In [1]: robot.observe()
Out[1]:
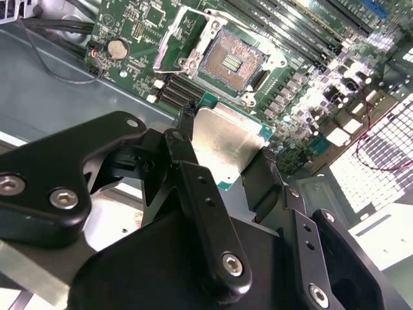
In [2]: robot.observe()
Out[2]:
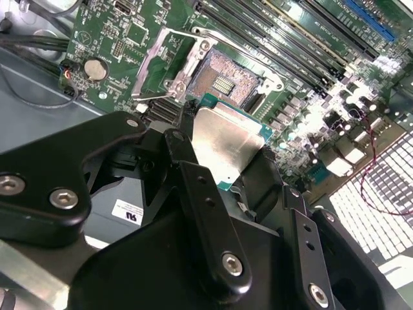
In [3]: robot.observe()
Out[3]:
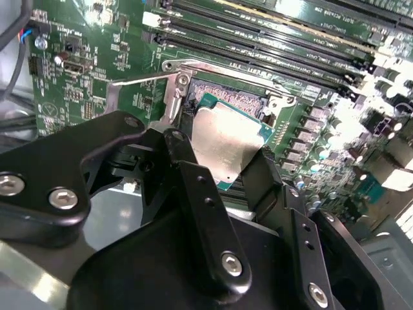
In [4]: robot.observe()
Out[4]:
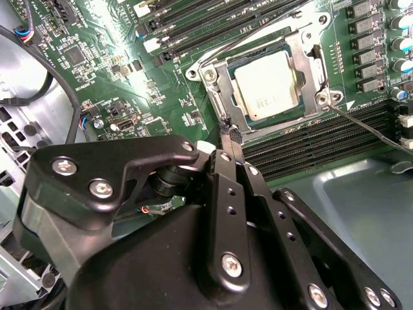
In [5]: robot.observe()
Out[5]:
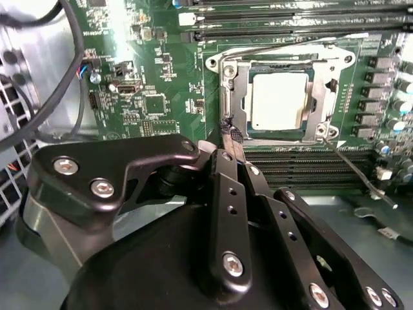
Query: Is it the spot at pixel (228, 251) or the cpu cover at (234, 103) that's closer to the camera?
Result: The spot at pixel (228, 251) is closer.
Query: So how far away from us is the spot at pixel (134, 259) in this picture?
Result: Looks like 2.4 in.
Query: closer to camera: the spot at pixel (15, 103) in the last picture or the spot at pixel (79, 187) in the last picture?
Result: I'd say the spot at pixel (79, 187) in the last picture.
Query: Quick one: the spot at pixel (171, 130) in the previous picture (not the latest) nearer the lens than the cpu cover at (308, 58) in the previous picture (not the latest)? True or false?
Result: False.
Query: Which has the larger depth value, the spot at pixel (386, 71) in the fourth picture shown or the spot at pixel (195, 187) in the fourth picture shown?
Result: That would be the spot at pixel (386, 71) in the fourth picture shown.
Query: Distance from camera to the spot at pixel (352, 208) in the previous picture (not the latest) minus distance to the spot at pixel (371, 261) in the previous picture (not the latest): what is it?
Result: 1.4 in more distance.
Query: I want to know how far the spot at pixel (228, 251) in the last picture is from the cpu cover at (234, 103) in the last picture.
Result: Around 5.4 in.
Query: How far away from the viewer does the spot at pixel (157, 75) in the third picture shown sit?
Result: 6.7 in, roughly.
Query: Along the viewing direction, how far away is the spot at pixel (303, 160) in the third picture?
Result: I'd estimate 8.9 in.
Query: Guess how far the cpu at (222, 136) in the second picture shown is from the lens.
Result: It's about 5.7 in away.
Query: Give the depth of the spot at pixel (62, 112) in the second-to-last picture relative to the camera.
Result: It's roughly 8.7 in from the lens.
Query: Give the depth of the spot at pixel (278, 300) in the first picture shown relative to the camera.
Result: It's about 2.7 in away.
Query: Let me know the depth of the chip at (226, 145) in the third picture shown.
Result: Roughly 6.0 in from the viewpoint.
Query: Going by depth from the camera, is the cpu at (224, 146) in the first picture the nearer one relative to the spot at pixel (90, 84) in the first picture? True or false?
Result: True.
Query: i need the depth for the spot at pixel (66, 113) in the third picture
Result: Roughly 8.0 in from the viewpoint.
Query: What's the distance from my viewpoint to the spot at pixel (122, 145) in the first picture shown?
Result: Depth: 3.8 in.
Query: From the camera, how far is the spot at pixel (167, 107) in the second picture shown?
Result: About 10.5 in from the camera.
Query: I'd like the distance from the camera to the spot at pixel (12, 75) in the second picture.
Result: Roughly 9.4 in.
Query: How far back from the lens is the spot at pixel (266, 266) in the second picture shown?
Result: Around 3.0 in.
